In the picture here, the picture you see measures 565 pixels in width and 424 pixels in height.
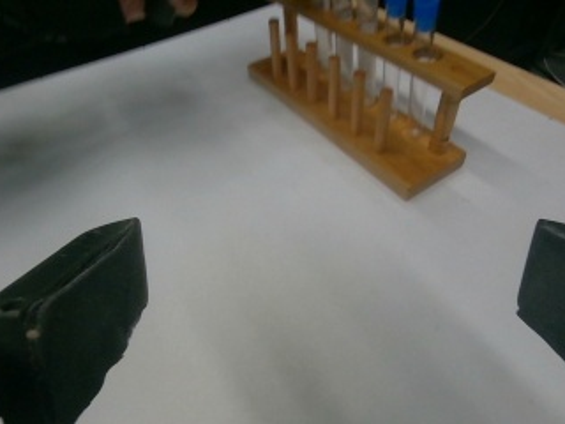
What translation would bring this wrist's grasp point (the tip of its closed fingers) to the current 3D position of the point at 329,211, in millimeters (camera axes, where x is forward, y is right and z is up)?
(184, 24, 9)

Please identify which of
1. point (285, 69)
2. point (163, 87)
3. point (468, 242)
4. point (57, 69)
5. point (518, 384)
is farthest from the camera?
point (57, 69)

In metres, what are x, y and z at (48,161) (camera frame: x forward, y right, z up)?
(0.355, -0.215, 0.046)

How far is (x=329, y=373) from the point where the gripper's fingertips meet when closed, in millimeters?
134

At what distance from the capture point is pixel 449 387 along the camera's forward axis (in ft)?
0.676

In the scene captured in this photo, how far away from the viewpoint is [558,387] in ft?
0.661

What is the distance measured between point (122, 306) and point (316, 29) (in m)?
0.338

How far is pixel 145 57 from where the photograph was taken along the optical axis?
480mm

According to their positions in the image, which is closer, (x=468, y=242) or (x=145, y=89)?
(x=468, y=242)

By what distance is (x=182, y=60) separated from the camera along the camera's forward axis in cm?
46.9

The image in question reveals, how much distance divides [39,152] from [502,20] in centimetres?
152.0

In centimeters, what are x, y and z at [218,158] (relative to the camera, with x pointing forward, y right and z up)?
(34.5, -5.8, 4.8)

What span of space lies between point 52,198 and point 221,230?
15.2 centimetres

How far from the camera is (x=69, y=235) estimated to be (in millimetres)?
294

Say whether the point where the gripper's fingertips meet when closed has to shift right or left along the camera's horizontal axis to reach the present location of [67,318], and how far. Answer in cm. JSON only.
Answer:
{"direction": "left", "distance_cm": 4.6}

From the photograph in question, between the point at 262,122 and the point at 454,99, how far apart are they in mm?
178

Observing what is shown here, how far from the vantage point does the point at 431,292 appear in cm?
24.4

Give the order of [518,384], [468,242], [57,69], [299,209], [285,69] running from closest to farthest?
[518,384]
[468,242]
[299,209]
[285,69]
[57,69]

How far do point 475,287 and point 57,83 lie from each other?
479 millimetres

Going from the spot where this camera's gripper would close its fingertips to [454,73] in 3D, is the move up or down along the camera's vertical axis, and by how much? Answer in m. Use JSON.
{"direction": "up", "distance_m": 0.103}

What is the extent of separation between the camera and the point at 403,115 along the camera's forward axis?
0.344 m

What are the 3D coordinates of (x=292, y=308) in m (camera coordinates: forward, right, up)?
(0.244, 0.006, -0.061)

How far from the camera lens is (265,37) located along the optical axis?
49.6 centimetres

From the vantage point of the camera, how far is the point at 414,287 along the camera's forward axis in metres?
0.248

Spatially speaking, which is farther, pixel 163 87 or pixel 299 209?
pixel 163 87

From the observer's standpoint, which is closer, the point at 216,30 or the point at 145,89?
the point at 145,89
